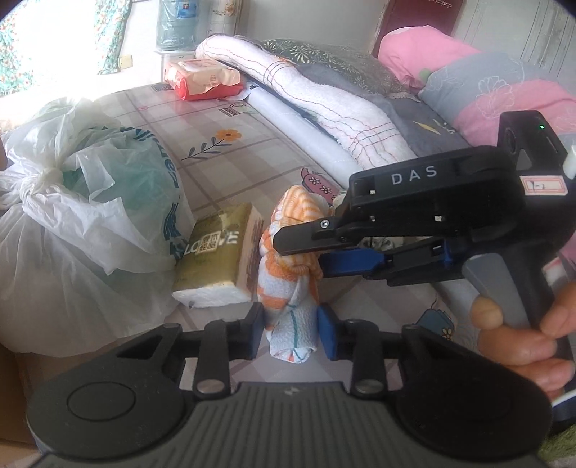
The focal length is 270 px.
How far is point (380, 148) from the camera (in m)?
0.299
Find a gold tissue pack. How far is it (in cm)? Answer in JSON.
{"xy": [216, 259], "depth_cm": 15.7}
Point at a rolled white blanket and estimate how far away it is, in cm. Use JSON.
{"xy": [317, 104], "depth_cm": 36.1}
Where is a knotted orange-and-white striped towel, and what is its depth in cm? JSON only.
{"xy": [288, 288], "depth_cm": 15.1}
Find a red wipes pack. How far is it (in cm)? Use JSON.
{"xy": [203, 77], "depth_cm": 38.6}
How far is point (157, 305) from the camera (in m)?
0.160
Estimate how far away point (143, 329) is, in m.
0.153
